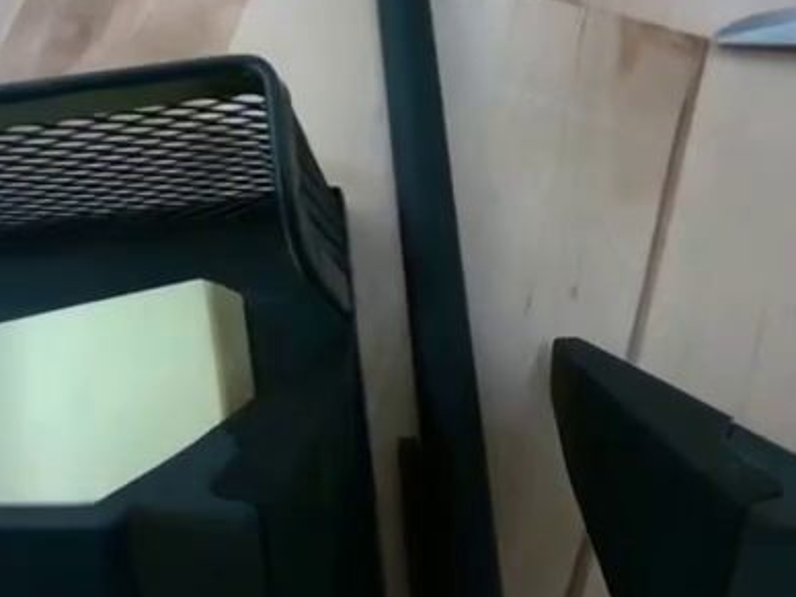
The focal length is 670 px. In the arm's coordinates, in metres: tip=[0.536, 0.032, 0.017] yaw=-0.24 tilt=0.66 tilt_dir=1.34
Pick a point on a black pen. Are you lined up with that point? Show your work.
Black pen: at (427, 228)
Spot straight below the gripper: (457, 368)
Offset right in the picture ≈ -0.004 m
Offset up in the picture ≈ 0.023 m
Picture right, in the arm's axes = (cos(yaw), sin(yaw)) = (cos(-0.24), sin(-0.24)) = (0.971, -0.238)
Picture up, in the arm's axes = (-sin(yaw), cos(yaw)) = (0.238, 0.971)
Move = offset right × picture right + offset up × picture up = -0.004 × (0.971, -0.238) + 0.023 × (0.238, 0.971) = (0.002, 0.023) m
Target = tip + move = (0.536, 0.032) + (0.002, 0.023) = (0.538, 0.055) m
Length of the move = √(0.002² + 0.023²) = 0.023 m
Lined up (within 0.02 m)? 0.023 ≥ 0.02, so no
